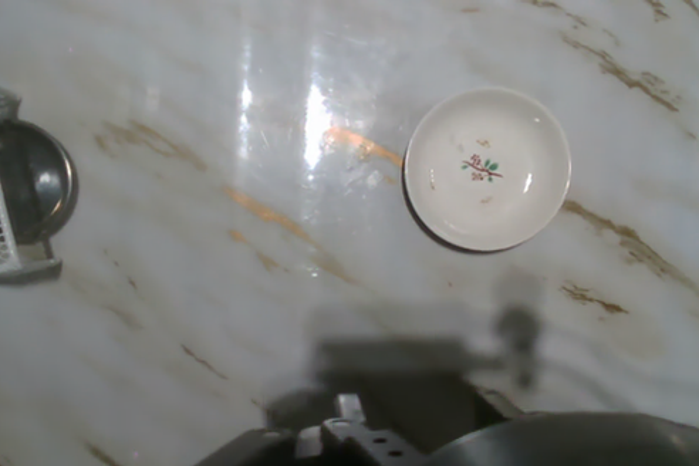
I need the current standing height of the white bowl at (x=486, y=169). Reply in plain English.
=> I'd say 1.7 centimeters.
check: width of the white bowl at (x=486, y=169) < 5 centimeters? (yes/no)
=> No.
